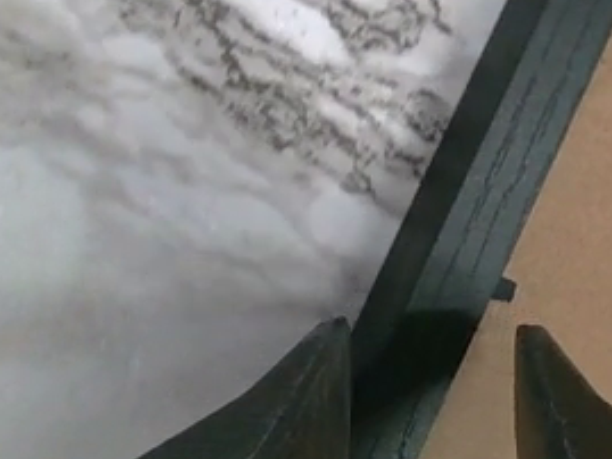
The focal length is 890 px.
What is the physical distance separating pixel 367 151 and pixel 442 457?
0.060m

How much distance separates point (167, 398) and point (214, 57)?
57 millimetres

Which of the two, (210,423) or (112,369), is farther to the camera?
(112,369)

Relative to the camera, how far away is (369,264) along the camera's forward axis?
16.1cm

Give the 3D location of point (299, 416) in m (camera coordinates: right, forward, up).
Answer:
(-0.001, 0.103, -0.021)

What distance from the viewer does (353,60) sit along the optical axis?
0.509ft

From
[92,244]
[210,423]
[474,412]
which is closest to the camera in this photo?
[210,423]

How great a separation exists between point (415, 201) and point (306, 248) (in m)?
0.022

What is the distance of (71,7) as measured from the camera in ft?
0.464

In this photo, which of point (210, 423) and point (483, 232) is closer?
point (210, 423)

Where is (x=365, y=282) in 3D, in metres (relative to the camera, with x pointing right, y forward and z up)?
(0.011, 0.162, -0.010)

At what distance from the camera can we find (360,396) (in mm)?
155

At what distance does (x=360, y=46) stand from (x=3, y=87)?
5.6 cm

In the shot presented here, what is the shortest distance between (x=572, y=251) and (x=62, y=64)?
0.314 feet

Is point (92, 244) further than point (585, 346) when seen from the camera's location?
No

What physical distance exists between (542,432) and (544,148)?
0.242ft

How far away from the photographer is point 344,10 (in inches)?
6.05

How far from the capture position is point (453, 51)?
16.0cm

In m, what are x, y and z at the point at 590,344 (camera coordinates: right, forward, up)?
(0.057, 0.173, -0.023)

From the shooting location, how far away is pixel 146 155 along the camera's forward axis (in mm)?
148

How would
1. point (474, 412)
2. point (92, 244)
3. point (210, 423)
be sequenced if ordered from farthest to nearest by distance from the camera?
1. point (474, 412)
2. point (92, 244)
3. point (210, 423)

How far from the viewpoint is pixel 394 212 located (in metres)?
0.162

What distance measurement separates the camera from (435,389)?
0.159 m
